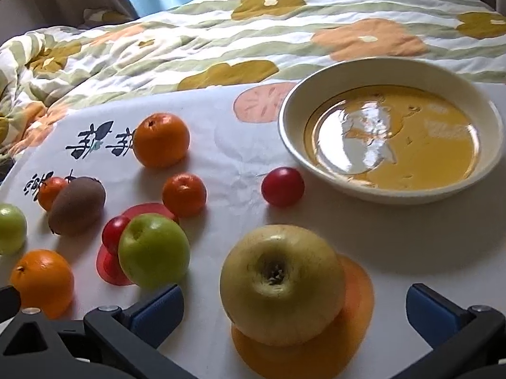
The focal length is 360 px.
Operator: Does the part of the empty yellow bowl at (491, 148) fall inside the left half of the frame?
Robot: No
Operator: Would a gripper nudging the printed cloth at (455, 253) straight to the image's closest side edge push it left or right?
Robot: Right
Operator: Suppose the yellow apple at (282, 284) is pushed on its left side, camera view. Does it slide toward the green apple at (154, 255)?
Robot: No
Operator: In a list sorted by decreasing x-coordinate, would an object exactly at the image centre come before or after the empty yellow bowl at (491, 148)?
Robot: After
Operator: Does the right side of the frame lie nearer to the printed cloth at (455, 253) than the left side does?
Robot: Yes
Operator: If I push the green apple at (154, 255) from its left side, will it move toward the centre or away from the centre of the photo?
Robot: Toward the centre
